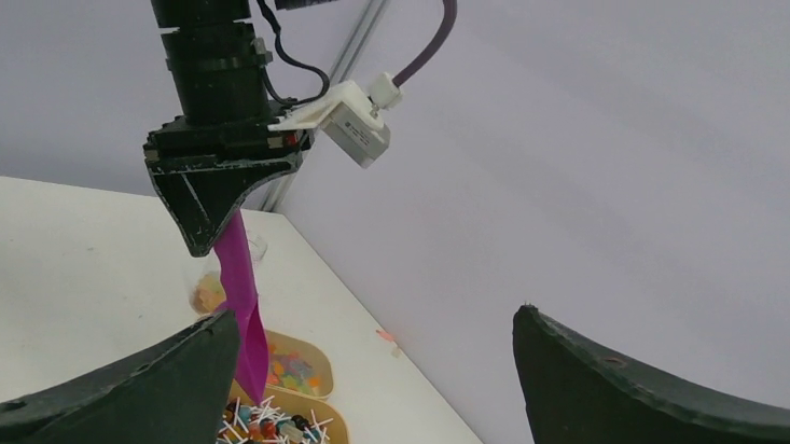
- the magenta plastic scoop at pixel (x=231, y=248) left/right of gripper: left
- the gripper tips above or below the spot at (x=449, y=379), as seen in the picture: above
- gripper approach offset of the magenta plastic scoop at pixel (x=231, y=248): 15.7 cm
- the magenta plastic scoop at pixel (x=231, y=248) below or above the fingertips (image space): above
